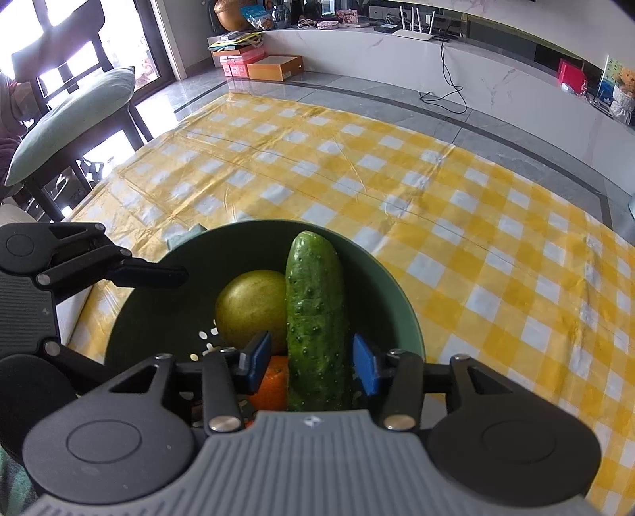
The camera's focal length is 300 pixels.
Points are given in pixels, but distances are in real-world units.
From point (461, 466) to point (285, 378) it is 14.9 centimetres.
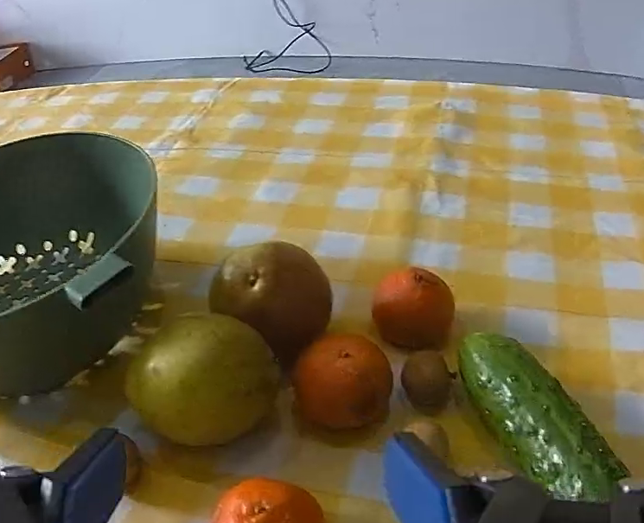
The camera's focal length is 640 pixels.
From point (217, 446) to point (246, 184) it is 24.4 centimetres.
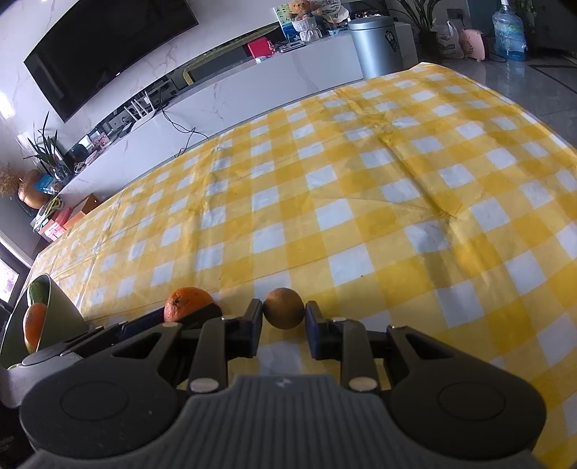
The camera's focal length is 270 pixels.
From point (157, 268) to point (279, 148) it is 21.1 centimetres.
